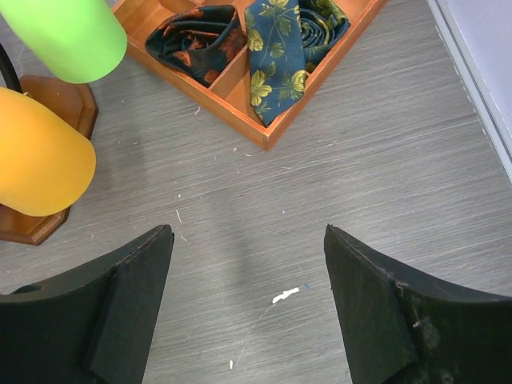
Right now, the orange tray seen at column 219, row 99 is twenty-four centimetres from the gripper tips.
